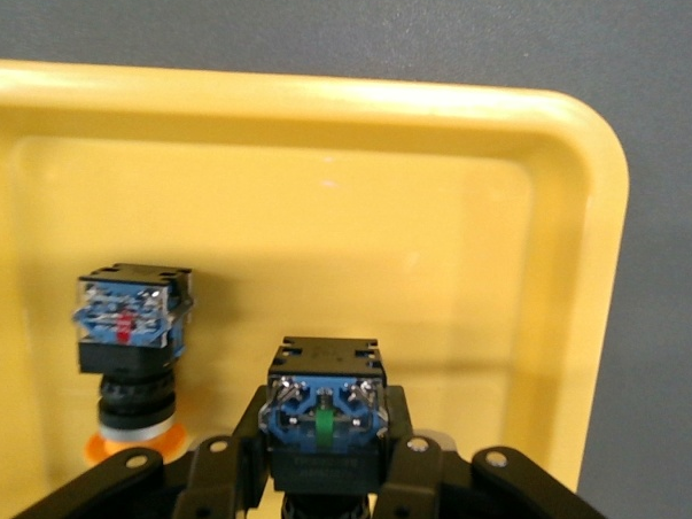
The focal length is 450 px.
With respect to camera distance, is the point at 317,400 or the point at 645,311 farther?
the point at 645,311

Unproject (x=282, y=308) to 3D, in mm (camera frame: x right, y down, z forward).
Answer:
(-28, 21, 196)

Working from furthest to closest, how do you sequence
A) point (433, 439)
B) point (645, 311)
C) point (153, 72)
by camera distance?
point (645, 311)
point (153, 72)
point (433, 439)

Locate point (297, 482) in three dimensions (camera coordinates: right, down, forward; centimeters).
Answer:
(-1.3, 6.2, 12.3)

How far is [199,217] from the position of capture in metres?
0.186

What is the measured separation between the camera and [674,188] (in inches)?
7.43

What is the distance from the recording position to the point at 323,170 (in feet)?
0.601

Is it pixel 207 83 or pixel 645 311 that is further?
pixel 645 311

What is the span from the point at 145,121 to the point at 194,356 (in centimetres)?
10.2

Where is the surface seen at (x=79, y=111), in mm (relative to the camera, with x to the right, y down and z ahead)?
(-92, -51, 154)

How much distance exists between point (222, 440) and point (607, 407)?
185 millimetres

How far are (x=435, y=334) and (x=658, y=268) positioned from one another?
0.104 metres

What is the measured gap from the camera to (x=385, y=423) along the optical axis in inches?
4.82

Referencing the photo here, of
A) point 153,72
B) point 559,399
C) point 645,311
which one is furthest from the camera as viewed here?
point 645,311

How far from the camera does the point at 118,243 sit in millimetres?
188

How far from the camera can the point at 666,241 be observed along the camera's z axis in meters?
0.194

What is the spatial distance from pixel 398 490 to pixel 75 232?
0.552 ft

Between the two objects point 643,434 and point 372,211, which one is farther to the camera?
point 643,434

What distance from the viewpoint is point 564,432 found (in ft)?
0.601

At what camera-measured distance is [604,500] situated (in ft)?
0.727

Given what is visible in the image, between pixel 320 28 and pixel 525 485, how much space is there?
0.550 ft

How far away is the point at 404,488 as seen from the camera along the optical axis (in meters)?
0.092

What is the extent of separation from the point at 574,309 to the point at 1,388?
0.785 feet
